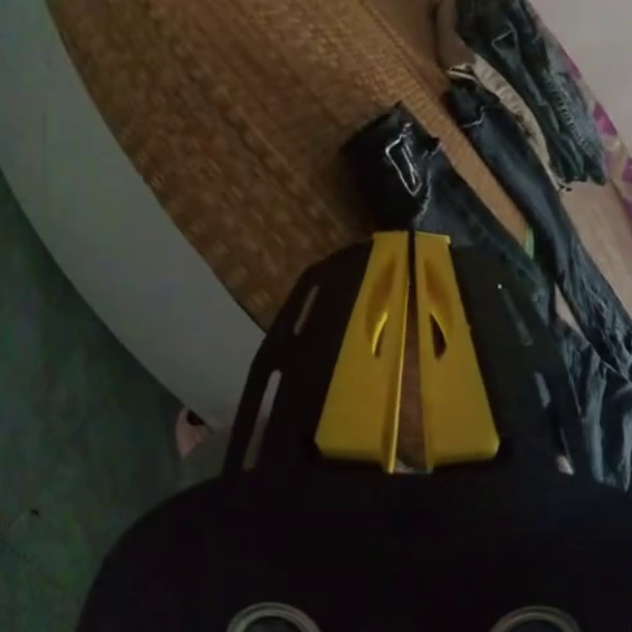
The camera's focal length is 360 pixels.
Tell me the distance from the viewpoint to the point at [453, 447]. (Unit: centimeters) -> 6.5
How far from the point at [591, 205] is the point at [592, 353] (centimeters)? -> 67.8
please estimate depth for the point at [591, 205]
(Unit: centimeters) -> 76.9
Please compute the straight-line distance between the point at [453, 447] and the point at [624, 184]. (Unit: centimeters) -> 240.2
